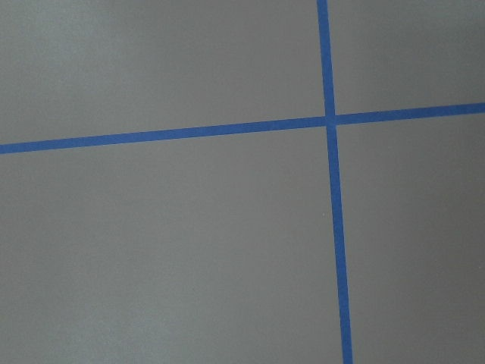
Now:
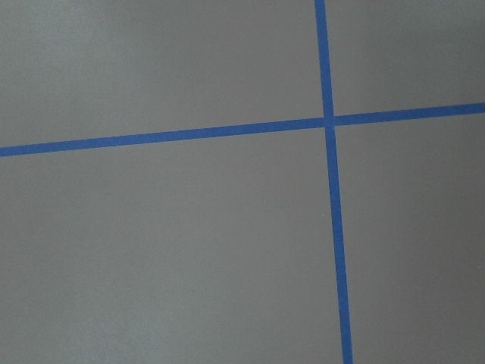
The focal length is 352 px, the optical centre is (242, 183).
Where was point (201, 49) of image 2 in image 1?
[203, 47]
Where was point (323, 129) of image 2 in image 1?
[324, 128]
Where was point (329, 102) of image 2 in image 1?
[330, 101]
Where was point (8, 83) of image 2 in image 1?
[9, 79]
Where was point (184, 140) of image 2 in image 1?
[185, 138]
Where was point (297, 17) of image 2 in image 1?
[299, 16]
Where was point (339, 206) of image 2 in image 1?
[340, 205]
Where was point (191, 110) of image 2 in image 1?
[192, 108]
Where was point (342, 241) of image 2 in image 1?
[342, 240]
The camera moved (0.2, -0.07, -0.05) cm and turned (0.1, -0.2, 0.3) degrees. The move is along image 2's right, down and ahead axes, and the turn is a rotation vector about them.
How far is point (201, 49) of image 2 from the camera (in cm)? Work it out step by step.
Match in image 1: (203, 47)
Lens distortion: small
Corrected for the turn = (203, 47) rotated by (-0.1, 0.2, -0.3) degrees = (204, 48)
Disparity in x = 204 - 201 = 3 px, too small to triangulate
Depth: about 36.0 cm
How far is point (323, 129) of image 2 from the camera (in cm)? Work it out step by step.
Match in image 1: (324, 128)
Lens distortion: small
Corrected for the turn = (324, 128) rotated by (-0.1, 0.2, -0.3) degrees = (325, 128)
Disparity in x = 325 - 323 = 2 px, too small to triangulate
Depth: about 35.4 cm
